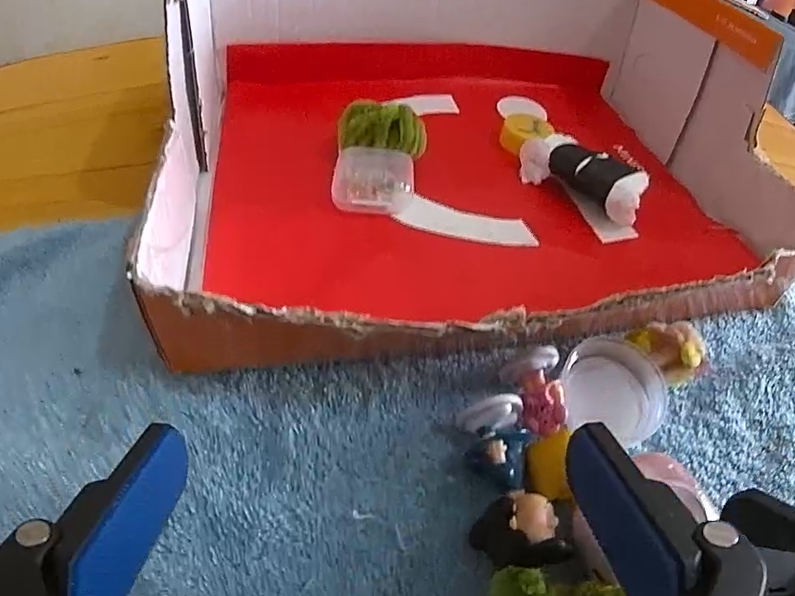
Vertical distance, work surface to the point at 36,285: 0.0 inches
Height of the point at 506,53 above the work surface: 0.9 inches
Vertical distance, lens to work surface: 5.3 inches
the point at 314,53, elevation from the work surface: 0.9 inches
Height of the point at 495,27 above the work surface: 1.6 inches
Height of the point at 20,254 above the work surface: 0.0 inches
